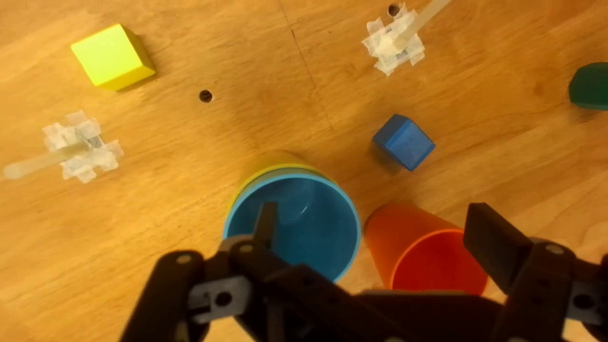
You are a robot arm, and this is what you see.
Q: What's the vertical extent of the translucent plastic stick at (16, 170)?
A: 9.7 centimetres
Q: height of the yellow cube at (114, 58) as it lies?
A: 3.0 centimetres
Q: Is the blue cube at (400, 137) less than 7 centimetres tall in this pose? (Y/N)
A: Y
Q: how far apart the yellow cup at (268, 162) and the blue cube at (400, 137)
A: 10.6 centimetres
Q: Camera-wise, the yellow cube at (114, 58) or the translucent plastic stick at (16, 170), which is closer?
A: the translucent plastic stick
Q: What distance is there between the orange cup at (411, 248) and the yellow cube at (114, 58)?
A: 28.4 centimetres
